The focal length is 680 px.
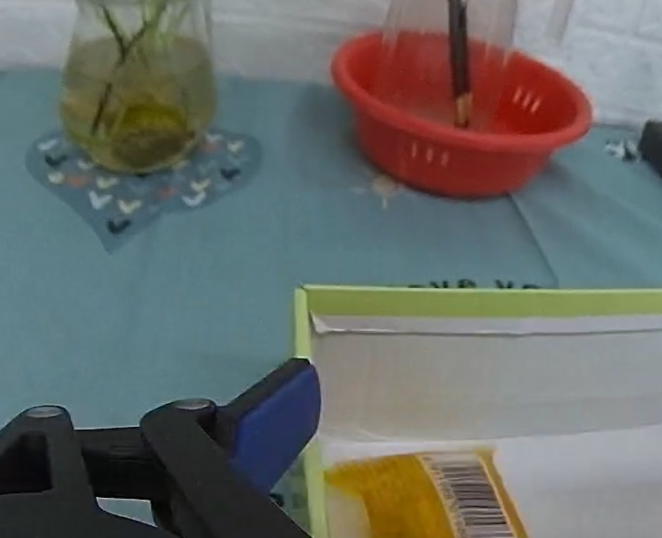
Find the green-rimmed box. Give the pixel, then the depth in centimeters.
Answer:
(579,296), 24.7 centimeters

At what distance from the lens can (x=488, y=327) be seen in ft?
0.826

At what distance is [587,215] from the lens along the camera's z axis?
0.458 m

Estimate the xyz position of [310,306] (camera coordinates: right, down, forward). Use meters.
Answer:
(-0.007, 0.013, 0.239)

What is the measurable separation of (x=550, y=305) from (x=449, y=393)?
0.186ft

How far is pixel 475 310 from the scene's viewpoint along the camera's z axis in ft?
0.808

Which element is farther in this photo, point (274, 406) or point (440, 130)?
point (440, 130)

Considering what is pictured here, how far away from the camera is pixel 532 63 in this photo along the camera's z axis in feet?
1.675

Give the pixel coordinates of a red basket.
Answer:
(460,121)

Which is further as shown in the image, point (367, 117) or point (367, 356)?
point (367, 117)

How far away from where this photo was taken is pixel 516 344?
259 mm

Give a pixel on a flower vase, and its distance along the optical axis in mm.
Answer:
(137, 87), 411 mm

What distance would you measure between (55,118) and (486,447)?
1.262 feet

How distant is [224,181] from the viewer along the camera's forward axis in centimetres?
44.2

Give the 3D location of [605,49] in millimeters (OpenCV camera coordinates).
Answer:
(237, -195, 545)

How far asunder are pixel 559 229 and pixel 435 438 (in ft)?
0.689

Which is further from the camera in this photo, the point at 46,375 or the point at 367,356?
the point at 46,375

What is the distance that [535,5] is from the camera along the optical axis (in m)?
0.443

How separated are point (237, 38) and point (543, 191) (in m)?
0.276

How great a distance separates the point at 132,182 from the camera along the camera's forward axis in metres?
0.430
